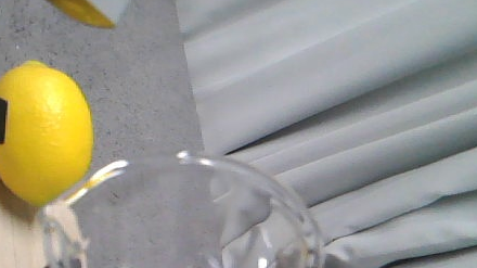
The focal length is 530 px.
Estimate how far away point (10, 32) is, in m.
0.427
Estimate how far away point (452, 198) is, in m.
0.551
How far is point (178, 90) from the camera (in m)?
0.701
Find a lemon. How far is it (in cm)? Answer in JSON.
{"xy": [42, 157], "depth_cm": 30.2}
